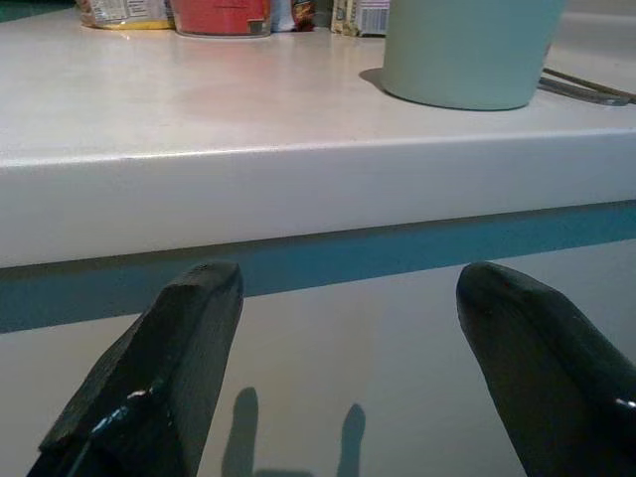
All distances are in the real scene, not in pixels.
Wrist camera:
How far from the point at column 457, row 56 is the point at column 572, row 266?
0.146 m.
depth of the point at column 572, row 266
0.237 m.
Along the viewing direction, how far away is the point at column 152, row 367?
0.061 m.
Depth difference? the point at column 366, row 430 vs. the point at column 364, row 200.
0.104 m.
